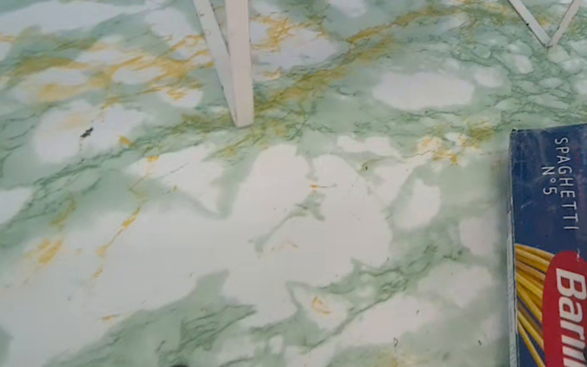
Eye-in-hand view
Give the 3D distance separating the surface at (370, 178) and the surface at (465, 362). I need it in cm.
12.2

From where the camera stands, is the surface at (487, 357) or the surface at (77, 179) closer?
surface at (487, 357)

what's the real distance the surface at (155, 10) to the surface at (487, 357)
I need it in cm.
33.1

Work out how far the surface at (370, 178) is from the camera's viewpoint. I need it in cm.
31.8

Give the depth of the surface at (465, 362) relative to the camera. I need it in cm.
26.2

Tell me how far into the scene the surface at (155, 10) sits, measured from the camera. I need it in cm.
38.9

How far is the surface at (484, 223) from me, looking through this camera in cm?
30.2

